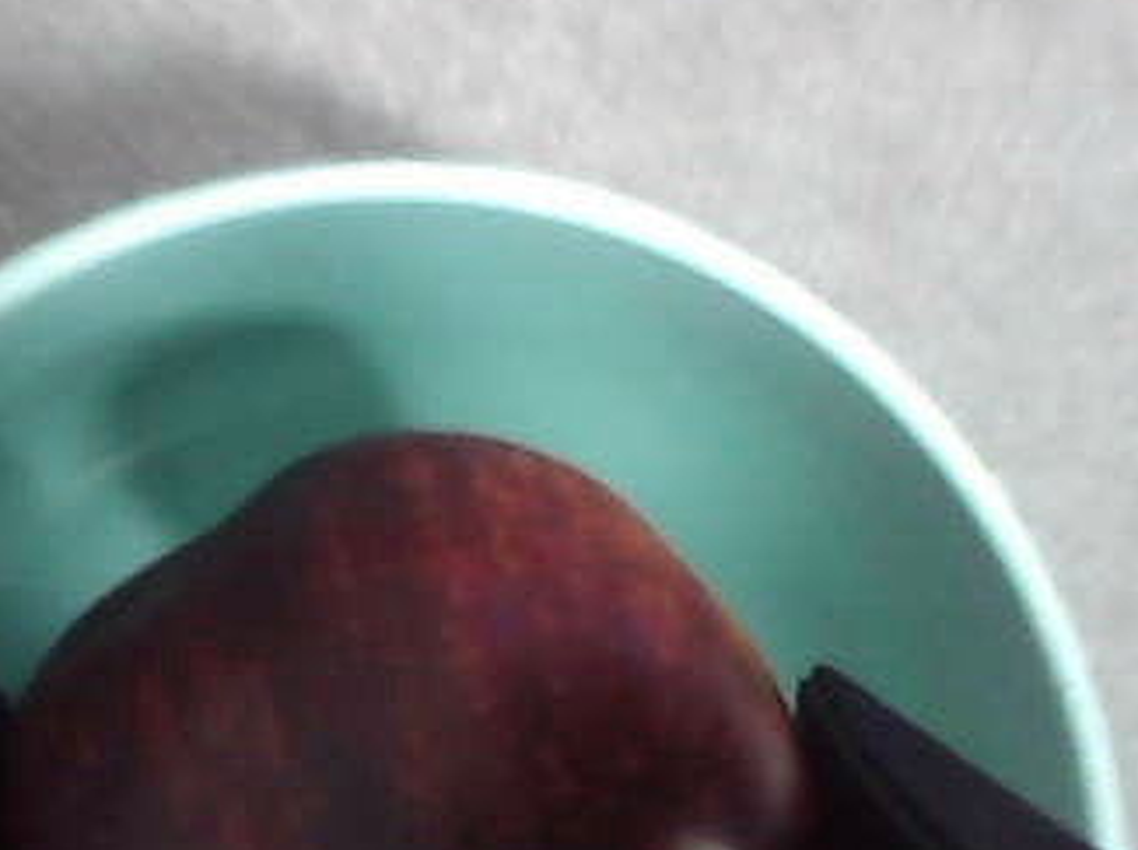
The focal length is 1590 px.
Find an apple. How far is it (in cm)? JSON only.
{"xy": [411, 837], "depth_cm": 9.7}
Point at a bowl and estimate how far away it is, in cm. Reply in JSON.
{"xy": [92, 400], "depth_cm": 15.4}
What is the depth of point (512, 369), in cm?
15.6
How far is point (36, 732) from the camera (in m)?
0.113
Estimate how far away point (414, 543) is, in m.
0.109
